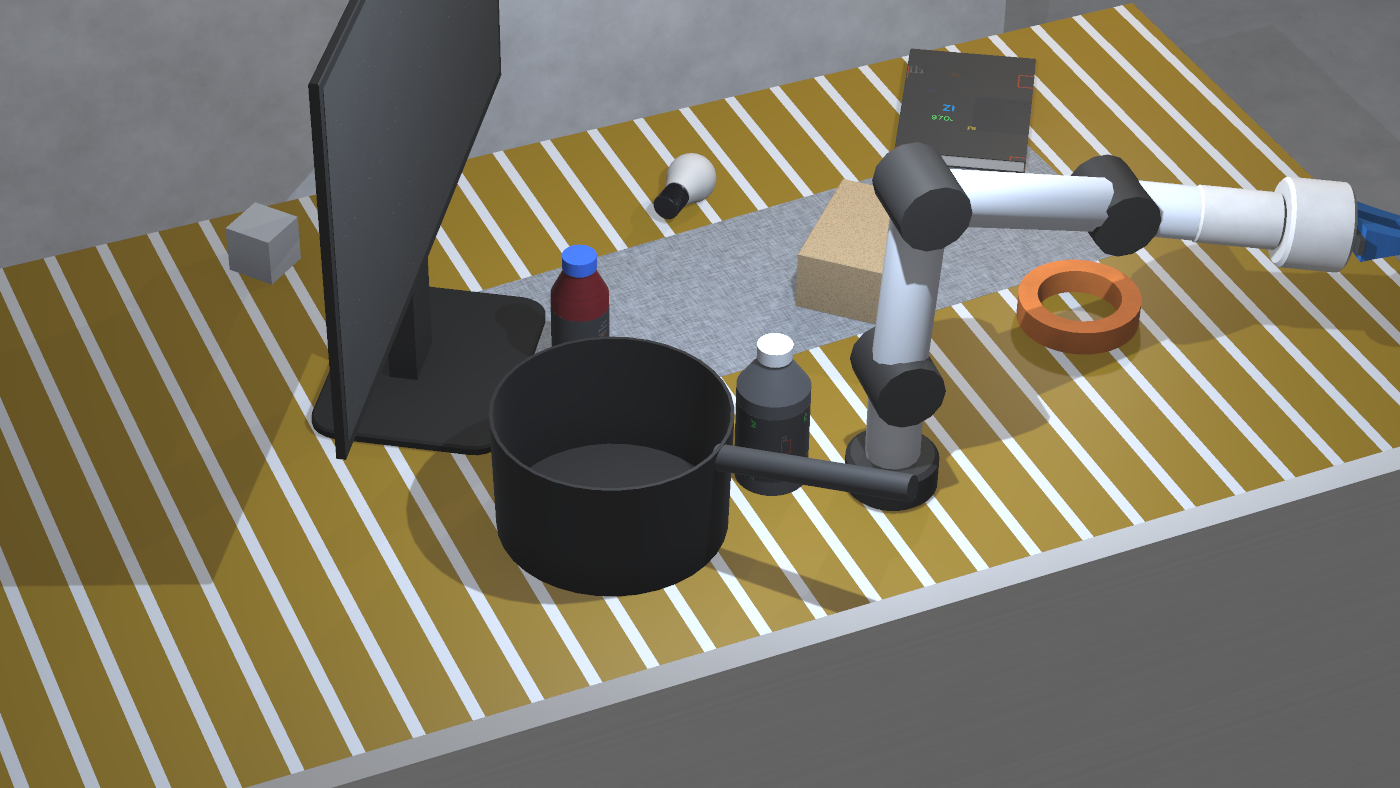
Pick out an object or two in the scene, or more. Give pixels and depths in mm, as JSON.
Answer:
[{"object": "bulb", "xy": [685, 184], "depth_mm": 3004}]

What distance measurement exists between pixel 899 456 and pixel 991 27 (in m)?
1.091

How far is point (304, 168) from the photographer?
3.365 metres

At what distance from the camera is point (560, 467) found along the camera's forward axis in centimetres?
272.7

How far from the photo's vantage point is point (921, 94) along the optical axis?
316.8cm

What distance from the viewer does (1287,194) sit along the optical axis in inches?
106.94

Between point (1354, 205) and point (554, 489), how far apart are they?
0.724 meters

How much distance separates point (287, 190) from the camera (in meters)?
3.373

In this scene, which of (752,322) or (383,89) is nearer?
(383,89)

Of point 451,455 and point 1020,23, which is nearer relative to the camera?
point 451,455

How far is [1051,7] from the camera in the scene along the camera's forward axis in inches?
179.98

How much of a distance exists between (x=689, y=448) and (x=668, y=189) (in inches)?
14.25

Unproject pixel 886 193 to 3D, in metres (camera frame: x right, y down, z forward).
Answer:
(0.147, -0.158, 2.534)

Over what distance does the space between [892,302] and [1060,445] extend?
267 mm

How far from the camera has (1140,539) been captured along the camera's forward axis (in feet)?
6.796

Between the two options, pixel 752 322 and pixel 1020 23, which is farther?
pixel 1020 23

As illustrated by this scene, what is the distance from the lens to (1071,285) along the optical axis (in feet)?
9.626

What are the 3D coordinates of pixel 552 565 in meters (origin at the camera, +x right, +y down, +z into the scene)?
(-0.119, 0.139, 2.601)
